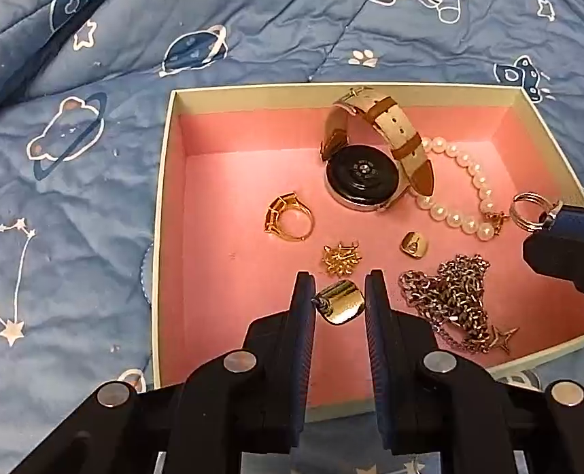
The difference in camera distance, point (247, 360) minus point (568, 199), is -4 inches.
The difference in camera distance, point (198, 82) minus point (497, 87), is 2 inches.
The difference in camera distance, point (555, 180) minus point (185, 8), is -2 inches.
